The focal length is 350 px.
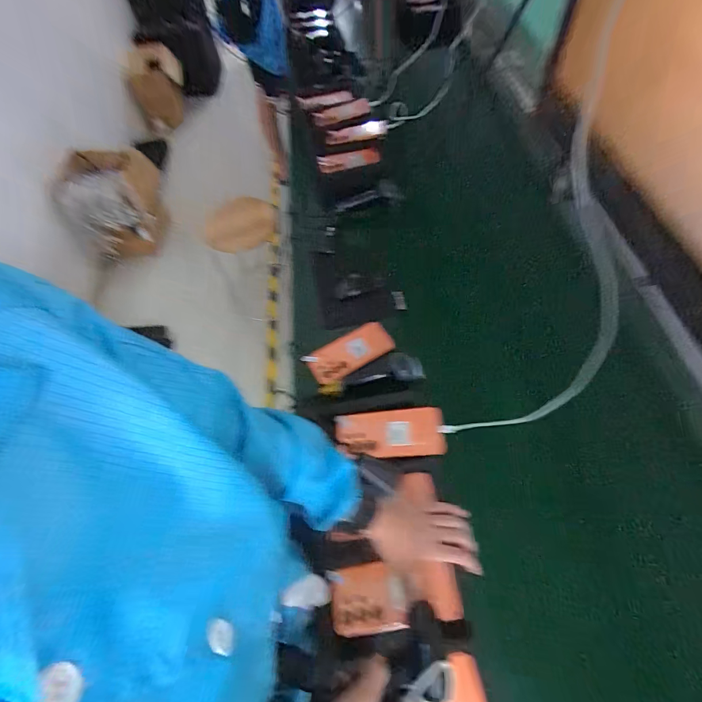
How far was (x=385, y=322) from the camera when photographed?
0.818 meters

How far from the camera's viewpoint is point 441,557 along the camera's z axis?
1.570 feet

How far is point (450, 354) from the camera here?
0.836 m

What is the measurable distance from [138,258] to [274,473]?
69.71 inches

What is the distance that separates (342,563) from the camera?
1.693 ft

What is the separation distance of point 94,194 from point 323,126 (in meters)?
1.148

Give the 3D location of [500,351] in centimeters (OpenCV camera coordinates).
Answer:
(33.7, 0.2, 79.1)

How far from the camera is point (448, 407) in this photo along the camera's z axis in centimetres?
87.8

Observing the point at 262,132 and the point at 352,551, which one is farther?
the point at 262,132

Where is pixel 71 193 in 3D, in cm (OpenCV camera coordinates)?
(-124.8, -70.6, 156.6)

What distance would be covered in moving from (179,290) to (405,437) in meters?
1.565

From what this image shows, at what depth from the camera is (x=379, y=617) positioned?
480 millimetres

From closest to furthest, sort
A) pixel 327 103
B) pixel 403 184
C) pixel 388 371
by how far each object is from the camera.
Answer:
pixel 388 371 → pixel 403 184 → pixel 327 103

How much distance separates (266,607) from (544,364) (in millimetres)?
689

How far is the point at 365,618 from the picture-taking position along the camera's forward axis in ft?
1.582

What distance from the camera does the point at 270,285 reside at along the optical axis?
1.721 m

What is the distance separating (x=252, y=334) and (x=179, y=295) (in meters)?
0.425

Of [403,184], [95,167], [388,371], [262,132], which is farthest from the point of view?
[262,132]

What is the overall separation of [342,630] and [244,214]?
1.310m

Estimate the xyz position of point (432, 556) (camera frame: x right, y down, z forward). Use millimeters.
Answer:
(113, 283, 482)

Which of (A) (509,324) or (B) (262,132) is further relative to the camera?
(B) (262,132)

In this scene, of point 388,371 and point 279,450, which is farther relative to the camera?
point 388,371

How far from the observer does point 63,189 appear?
1.559 metres
